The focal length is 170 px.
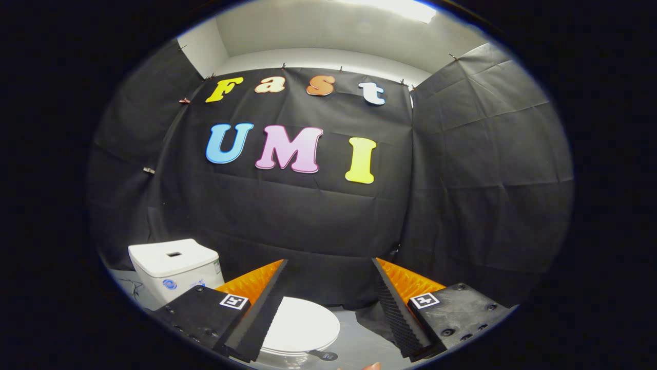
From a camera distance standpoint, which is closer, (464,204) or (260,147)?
(464,204)

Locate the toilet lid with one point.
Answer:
(303, 325)

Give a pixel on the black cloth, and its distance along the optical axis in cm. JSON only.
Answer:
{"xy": [462, 170], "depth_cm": 60.4}

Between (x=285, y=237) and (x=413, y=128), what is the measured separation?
1.163 m

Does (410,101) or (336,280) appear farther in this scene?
(410,101)

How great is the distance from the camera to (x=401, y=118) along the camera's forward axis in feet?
3.368

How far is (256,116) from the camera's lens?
3.075 feet

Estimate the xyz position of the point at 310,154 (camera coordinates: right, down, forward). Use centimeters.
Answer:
(-13.0, -22.2, 93.5)

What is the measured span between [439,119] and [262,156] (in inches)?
43.67

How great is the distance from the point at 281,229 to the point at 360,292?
705 millimetres

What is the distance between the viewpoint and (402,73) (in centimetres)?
115.0

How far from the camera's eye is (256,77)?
3.222 ft

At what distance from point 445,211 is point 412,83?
1.386m

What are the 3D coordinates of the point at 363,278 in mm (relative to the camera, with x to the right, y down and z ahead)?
(188, 656, 880)

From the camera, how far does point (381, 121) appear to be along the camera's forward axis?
3.305 ft

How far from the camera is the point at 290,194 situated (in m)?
0.901

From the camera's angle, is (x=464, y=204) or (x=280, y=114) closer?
(x=464, y=204)

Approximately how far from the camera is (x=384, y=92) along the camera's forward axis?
1.054 meters

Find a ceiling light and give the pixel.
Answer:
[395,7]

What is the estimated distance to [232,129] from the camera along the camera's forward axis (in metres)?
0.909
